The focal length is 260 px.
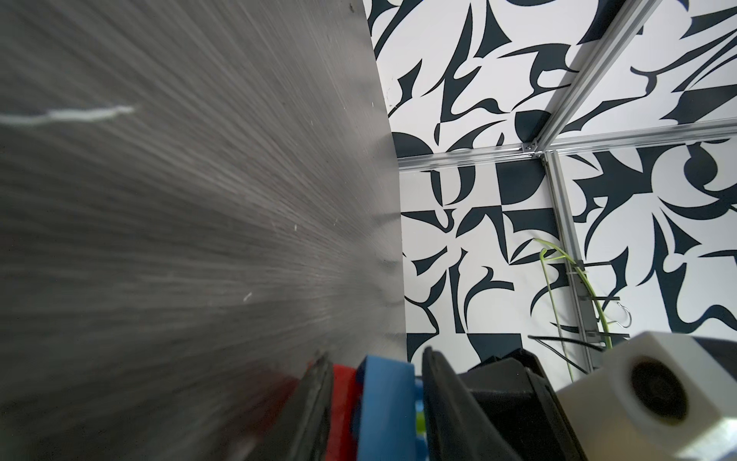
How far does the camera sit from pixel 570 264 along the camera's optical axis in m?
0.659

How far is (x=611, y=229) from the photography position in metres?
0.674

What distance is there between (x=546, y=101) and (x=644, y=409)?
0.668 metres

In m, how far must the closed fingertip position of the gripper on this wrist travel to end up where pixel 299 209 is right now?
0.070

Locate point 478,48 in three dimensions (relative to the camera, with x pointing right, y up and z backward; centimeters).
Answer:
(19.2, 30.3, -48.0)

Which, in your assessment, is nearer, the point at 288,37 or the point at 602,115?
the point at 288,37

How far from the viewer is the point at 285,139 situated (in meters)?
0.107

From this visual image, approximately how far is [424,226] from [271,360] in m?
0.716

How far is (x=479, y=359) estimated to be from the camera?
0.657 meters

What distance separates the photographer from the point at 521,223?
73.0 cm

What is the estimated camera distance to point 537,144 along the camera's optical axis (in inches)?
29.08

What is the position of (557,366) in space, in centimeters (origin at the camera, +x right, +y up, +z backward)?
(43.6, -32.5, -61.8)

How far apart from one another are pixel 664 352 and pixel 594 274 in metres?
0.709

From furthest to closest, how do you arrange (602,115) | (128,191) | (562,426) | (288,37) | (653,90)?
1. (602,115)
2. (653,90)
3. (562,426)
4. (288,37)
5. (128,191)

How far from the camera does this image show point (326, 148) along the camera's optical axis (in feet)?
0.517

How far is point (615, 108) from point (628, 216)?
0.864ft

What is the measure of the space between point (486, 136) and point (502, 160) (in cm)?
10.4

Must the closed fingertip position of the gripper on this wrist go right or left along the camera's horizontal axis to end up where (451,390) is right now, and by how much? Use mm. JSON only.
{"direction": "right", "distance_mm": 21}

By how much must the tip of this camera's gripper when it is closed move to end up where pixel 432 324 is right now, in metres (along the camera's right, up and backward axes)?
(0.155, -0.212, -0.607)

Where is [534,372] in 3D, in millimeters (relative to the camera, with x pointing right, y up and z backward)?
(100, -89, -162)

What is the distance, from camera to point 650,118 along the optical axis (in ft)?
2.144

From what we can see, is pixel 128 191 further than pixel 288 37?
No

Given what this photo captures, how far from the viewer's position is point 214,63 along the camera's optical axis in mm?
69

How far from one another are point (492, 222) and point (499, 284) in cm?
16.5

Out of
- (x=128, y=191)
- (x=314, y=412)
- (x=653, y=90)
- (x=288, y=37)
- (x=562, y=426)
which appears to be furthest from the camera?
(x=653, y=90)

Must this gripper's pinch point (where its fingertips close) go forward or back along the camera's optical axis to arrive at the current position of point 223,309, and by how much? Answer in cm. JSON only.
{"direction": "back", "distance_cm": 2.5}

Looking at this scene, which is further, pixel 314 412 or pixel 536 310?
pixel 536 310
